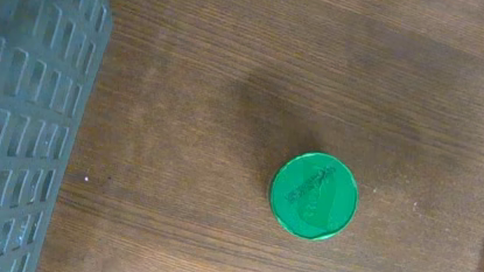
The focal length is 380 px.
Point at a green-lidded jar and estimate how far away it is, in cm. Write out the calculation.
Pixel: (313, 194)
Edges: (283, 227), (345, 165)
Span in pixels = √((345 - 283)² + (227 - 165)²) = 88 px
Real span ≈ 6.5 cm
Depth = focal length × real span / span in pixels = 380 × 6.5 / 88 = 28.1 cm
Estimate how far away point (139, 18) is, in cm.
36.0
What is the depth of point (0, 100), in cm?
21.5
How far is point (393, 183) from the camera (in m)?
0.37
